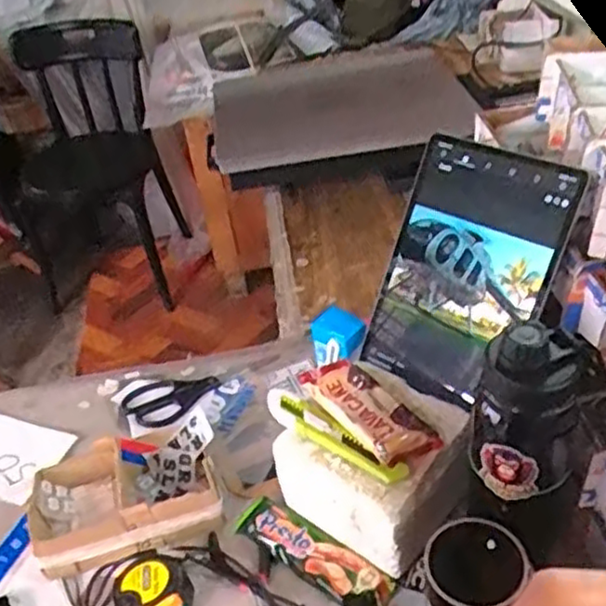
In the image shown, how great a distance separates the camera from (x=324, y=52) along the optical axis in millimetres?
1977

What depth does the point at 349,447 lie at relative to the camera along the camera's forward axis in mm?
635

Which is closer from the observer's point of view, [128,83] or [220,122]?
[220,122]

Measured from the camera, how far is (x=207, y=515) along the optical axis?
71.1 centimetres

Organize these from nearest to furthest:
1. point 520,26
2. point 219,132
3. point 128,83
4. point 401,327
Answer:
point 401,327
point 219,132
point 520,26
point 128,83

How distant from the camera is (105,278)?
2.526 meters

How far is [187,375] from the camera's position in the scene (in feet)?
2.927

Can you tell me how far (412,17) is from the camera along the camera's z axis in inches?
81.12

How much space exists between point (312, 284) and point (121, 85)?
5.450ft

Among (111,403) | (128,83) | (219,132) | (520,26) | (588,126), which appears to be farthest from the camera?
(128,83)

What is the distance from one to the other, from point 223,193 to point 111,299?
669 millimetres

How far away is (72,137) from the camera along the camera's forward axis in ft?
7.709

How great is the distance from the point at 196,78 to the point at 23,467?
157.2 centimetres

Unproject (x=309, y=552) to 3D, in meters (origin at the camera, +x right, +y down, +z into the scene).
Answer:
(0.007, 0.238, 0.677)

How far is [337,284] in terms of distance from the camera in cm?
110.1

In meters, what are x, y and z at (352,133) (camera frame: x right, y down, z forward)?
(0.099, -0.336, 1.415)

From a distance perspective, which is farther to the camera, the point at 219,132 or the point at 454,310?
the point at 219,132

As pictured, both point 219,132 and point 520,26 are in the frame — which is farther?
point 520,26

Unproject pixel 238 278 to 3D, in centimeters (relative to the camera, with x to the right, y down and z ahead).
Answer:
(-21.0, -8.0, 232.2)

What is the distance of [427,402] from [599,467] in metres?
0.167

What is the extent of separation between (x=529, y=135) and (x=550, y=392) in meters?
0.414

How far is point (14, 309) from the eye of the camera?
2.673 metres

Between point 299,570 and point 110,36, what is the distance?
2032 millimetres
